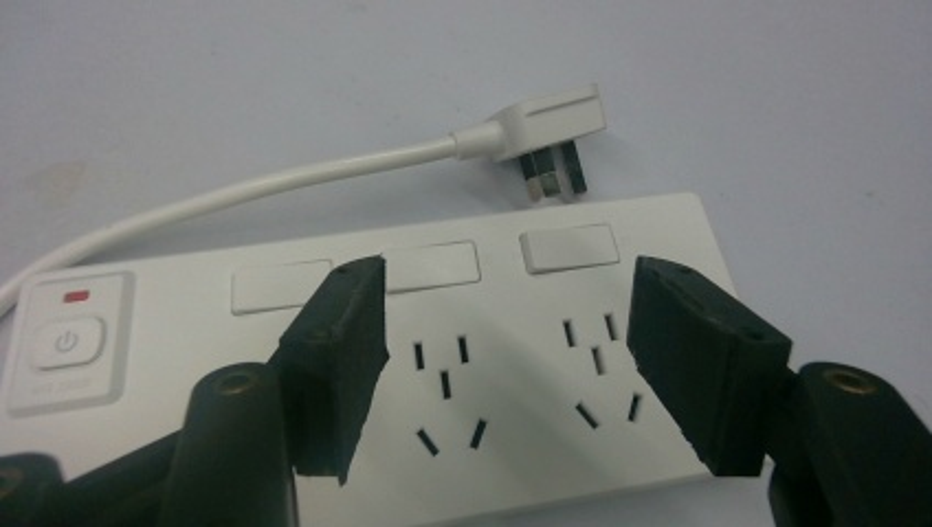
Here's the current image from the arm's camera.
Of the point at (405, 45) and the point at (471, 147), the point at (471, 147) is higher.
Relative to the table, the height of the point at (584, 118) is 1.2 in.
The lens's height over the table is 6.3 in.
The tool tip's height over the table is 2.1 in.
